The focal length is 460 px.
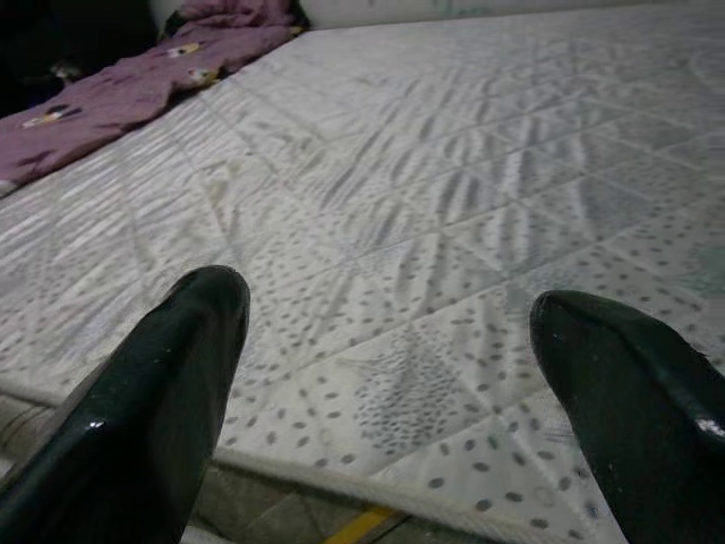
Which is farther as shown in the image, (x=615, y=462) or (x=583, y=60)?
(x=583, y=60)

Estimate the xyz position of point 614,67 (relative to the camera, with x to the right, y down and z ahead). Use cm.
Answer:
(43.0, -35.1, 78.1)

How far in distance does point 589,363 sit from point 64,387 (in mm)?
400

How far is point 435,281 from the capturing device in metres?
0.395

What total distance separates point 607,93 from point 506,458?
64.2 cm

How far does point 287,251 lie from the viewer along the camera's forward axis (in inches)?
18.36

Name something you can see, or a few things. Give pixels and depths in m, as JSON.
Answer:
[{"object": "purple blanket", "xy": [136, 85], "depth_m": 1.056}]

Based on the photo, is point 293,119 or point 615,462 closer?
point 615,462

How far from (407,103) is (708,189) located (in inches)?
18.08

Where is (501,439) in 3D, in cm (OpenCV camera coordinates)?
(8.2, 10.0, 27.3)

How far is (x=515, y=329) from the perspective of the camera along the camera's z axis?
0.341 metres

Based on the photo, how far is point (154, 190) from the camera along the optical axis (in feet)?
2.091

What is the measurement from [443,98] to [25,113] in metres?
0.958

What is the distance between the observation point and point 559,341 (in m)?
0.092

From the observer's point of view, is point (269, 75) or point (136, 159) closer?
point (136, 159)

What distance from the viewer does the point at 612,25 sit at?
3.281 feet

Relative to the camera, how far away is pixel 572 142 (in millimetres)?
575

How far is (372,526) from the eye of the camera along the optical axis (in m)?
0.258
